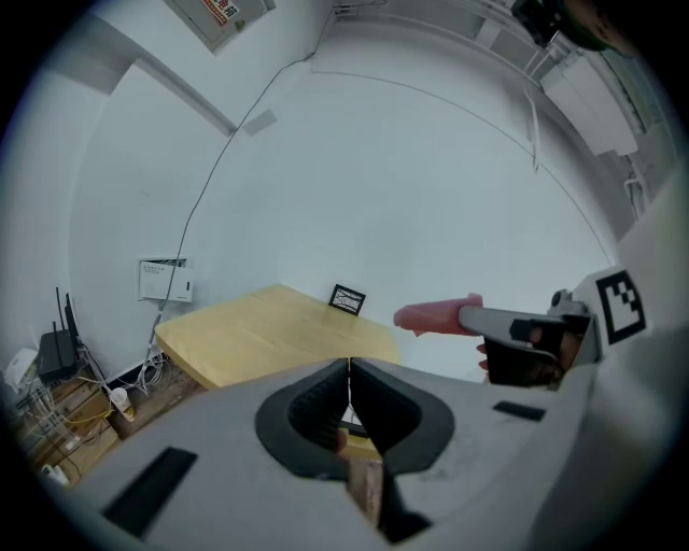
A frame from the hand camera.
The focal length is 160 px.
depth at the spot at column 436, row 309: 17.6cm
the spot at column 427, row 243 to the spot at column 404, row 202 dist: 22.0cm
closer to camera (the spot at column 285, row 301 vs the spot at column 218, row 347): The spot at column 218, row 347
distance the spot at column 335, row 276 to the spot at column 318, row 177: 49.3cm
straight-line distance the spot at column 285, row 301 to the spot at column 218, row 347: 35.2cm
